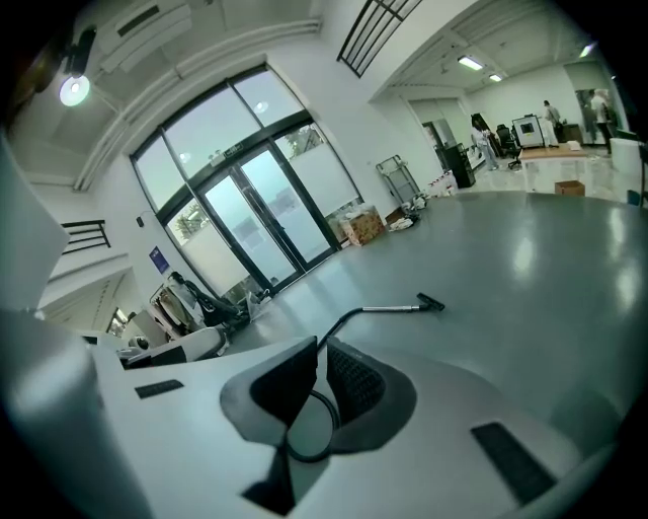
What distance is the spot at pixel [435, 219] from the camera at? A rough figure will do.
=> about 1.9 m
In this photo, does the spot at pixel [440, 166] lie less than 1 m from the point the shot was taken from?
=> nope
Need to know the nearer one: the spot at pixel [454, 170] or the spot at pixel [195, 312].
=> the spot at pixel [195, 312]
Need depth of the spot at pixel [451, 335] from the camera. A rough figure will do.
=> about 0.7 m
